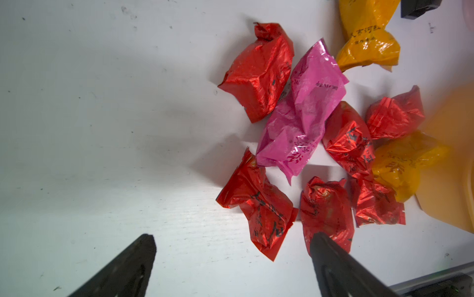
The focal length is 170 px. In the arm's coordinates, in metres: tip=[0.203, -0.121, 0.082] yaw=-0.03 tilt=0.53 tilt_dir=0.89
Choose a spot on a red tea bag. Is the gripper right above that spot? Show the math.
Red tea bag: pixel (394, 116)
Where the gripper would land: (210, 196)
Gap right in the picture ≈ 0.211 m
Gap up in the picture ≈ 0.077 m
Picture right, in the arm's axes = (cos(yaw), sin(yaw)) = (cos(-0.03), sin(-0.03)) = (1.000, -0.030)
Picture up, in the arm's axes = (-sin(yaw), cos(yaw)) = (0.030, 1.000)
Move = gap right × picture right + gap up × picture up = 0.211 × (1.000, -0.030) + 0.077 × (0.030, 1.000) = (0.213, 0.071) m
Goal = tip + move = (0.203, -0.121) + (0.213, 0.071) = (0.416, -0.050) m
Length of the move = √(0.213² + 0.071²) = 0.225 m
Lined up (within 0.02 m)? 0.225 ≥ 0.02, so no
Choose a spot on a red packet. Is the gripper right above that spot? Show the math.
Red packet: pixel (326, 214)
Where the gripper would land: (210, 196)
Gap right in the picture ≈ 0.119 m
Gap up in the picture ≈ -0.022 m
Picture right, in the arm's axes = (cos(yaw), sin(yaw)) = (cos(-0.03), sin(-0.03)) = (1.000, -0.030)
Picture up, in the arm's axes = (-sin(yaw), cos(yaw)) = (0.030, 1.000)
Move = gap right × picture right + gap up × picture up = 0.119 × (1.000, -0.030) + (-0.022) × (0.030, 1.000) = (0.118, -0.026) m
Goal = tip + move = (0.203, -0.121) + (0.118, -0.026) = (0.321, -0.147) m
Length of the move = √(0.118² + (-0.026)²) = 0.121 m
Lined up (within 0.02 m)? 0.121 ≥ 0.02, so no
